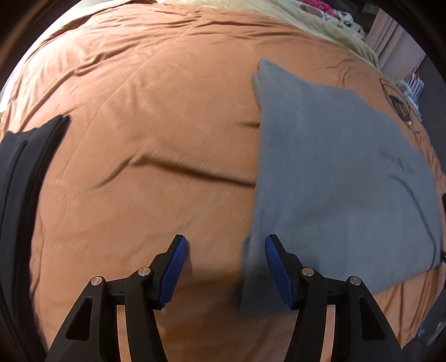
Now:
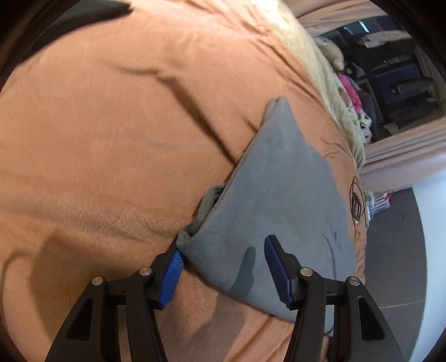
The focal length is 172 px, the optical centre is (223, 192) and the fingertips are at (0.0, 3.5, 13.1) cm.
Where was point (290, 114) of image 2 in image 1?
[281, 72]
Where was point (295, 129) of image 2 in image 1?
[297, 84]
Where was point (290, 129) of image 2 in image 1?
[291, 90]
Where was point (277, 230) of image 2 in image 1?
[334, 225]
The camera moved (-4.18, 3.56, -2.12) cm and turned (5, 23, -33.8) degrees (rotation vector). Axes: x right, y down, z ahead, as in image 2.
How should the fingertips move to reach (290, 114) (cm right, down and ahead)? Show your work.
Match in image 1: (281, 72)
Lens distortion: too large to triangulate
Depth by eye ~ 26.8 cm
Right of the camera ~ 11.9 cm
Down from the camera ~ -13.9 cm
Offset = (right, down, depth) - fingertips = (11.9, -13.9, 26.8) - (0.0, 3.5, 13.1) = (11.9, -17.4, 13.7) cm
Would the fingertips close on that exact spot? no
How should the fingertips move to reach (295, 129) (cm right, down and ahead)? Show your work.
Match in image 1: (297, 84)
Lens distortion: too large to triangulate
Depth by eye ~ 26.2 cm
Right of the camera ~ 12.2 cm
Down from the camera ~ -10.7 cm
Offset = (right, down, depth) - fingertips = (12.2, -10.7, 26.2) - (0.0, 3.5, 13.1) = (12.2, -14.2, 13.1) cm
Would the fingertips close on that exact spot? no
